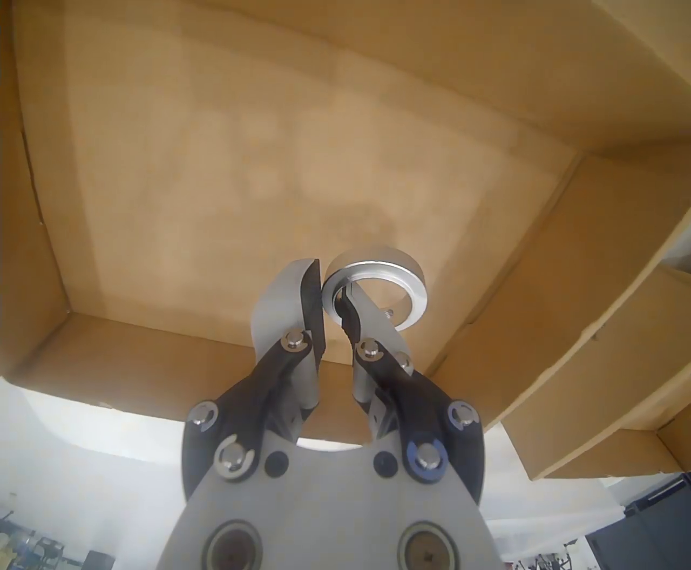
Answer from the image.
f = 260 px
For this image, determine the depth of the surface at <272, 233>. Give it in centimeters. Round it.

Maybe 16 centimeters.

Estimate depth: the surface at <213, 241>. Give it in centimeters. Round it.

Roughly 16 centimeters.

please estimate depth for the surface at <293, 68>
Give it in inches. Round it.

I'd estimate 5 inches.

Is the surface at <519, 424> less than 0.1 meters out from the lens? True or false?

False

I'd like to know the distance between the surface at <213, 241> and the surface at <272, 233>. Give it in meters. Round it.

About 0.04 meters, straight-line.

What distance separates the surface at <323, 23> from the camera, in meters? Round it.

Depth: 0.10 meters.

